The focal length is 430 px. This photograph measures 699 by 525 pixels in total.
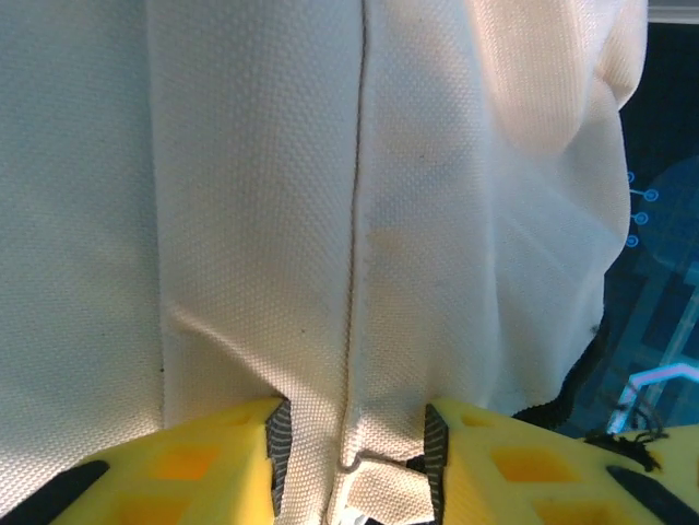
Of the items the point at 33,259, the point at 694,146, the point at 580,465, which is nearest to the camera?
the point at 580,465

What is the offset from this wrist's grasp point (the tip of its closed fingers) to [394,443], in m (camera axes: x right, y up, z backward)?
(0.009, -0.007, -0.003)

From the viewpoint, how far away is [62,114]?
0.077 metres

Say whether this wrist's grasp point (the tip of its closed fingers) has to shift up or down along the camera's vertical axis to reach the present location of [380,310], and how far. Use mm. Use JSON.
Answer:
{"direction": "up", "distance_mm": 24}

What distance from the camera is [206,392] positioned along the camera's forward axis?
9.2cm

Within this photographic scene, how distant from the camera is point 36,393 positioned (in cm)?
8.8

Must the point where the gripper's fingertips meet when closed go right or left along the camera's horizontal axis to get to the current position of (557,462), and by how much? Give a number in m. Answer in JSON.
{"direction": "right", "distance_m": 0.032}

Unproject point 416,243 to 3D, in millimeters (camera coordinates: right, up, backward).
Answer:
(14, 4, -89)

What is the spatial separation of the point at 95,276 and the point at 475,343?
8.5cm

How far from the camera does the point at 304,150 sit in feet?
0.240

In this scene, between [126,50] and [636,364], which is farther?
[636,364]

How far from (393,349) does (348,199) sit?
3.5 centimetres

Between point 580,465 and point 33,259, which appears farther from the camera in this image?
point 33,259

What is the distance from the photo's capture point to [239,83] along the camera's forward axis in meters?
0.068

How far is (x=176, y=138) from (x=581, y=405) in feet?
2.580

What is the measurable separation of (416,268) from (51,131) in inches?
2.95

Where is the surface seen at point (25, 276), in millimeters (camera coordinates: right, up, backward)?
(-64, -3, -83)

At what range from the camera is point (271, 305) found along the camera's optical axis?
3.29 inches

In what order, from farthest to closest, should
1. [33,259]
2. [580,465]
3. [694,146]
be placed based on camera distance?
[694,146] → [33,259] → [580,465]

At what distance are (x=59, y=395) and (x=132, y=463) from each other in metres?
0.040

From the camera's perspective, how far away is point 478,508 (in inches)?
2.34

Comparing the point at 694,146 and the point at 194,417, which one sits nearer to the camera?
the point at 194,417

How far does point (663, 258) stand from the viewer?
63.6 centimetres

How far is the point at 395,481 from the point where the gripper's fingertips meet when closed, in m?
0.021

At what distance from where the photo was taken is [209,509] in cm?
5.3

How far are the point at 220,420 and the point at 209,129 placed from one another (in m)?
0.052

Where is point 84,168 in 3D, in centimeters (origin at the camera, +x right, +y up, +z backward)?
(-5.1, 1.8, -8.0)
